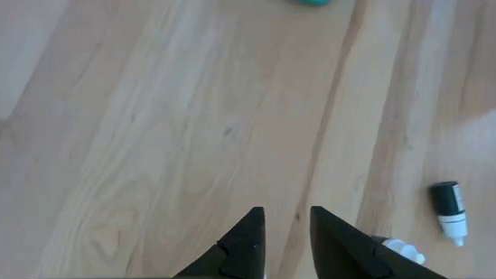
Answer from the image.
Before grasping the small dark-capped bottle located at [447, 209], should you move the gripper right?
Yes.
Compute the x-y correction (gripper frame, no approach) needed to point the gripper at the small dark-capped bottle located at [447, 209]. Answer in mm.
Right: 135 mm, down: 53 mm.
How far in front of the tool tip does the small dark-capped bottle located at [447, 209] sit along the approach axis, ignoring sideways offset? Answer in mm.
101 mm.
